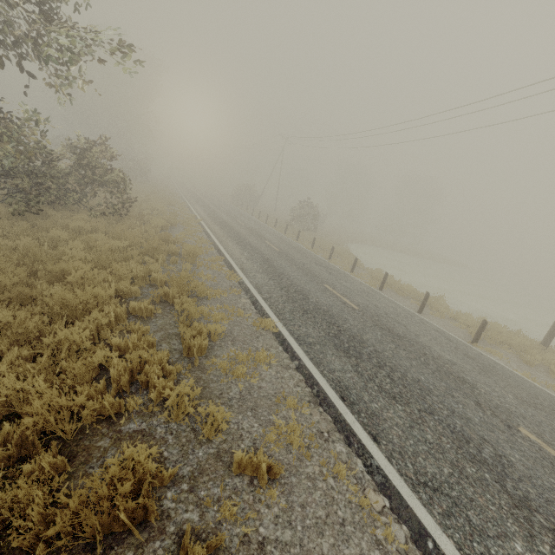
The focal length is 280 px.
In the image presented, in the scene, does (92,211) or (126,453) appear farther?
(92,211)

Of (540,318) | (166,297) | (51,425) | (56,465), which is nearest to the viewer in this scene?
(56,465)

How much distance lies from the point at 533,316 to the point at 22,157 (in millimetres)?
33300

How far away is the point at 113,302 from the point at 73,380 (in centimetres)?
222

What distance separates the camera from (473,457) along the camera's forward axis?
4453 millimetres

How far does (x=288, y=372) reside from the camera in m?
5.70

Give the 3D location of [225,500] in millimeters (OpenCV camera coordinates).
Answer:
(-590, 2513, 3123)

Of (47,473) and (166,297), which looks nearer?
(47,473)

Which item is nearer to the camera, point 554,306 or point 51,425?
point 51,425

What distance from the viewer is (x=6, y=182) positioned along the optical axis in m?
9.94

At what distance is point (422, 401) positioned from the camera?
5566 millimetres

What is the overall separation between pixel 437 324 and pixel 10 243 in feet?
48.4

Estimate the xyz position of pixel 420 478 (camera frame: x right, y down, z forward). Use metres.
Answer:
(2.00, 2.81, 3.88)

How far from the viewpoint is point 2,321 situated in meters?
4.61

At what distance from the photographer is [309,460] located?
3881 mm

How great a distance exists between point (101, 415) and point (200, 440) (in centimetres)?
140

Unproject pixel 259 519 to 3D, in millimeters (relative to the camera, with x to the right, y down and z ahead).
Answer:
(-195, 2648, 3043)

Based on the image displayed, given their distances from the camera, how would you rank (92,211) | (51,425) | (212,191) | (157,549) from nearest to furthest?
(157,549)
(51,425)
(92,211)
(212,191)

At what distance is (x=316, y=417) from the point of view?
15.4ft

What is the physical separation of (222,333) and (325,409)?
259 cm

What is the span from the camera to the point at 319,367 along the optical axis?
232 inches
